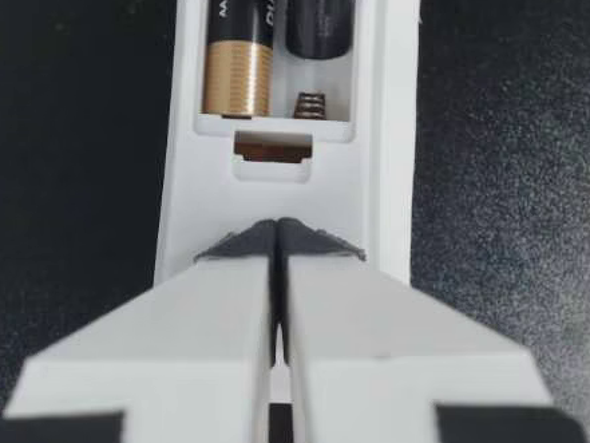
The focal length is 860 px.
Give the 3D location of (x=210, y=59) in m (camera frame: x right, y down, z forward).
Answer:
(-0.017, -0.032, 0.167)

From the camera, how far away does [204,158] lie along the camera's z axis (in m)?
0.163

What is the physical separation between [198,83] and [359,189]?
38mm

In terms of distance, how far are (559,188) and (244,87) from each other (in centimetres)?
7.6

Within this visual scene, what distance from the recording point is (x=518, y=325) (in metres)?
0.190

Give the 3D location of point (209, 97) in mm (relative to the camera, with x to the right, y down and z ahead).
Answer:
(-17, -24, 166)

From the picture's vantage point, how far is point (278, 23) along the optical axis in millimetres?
185

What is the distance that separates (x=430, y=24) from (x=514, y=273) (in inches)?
2.33

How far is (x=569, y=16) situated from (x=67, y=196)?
12.1cm

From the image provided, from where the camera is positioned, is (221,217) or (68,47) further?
(68,47)

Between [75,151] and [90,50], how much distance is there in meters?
0.024

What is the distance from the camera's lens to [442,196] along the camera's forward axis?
0.191 meters

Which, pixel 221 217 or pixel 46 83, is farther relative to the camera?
pixel 46 83

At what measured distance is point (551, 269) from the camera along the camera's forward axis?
0.626 ft

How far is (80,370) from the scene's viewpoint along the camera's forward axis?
6.6 centimetres

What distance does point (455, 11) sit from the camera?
19.3 cm

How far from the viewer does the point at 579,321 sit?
0.624 ft

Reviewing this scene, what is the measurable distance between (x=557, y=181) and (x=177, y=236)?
0.088 m

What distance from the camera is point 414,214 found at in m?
0.191

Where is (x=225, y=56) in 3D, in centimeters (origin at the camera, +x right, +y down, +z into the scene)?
(-1.4, -3.2, 16.6)
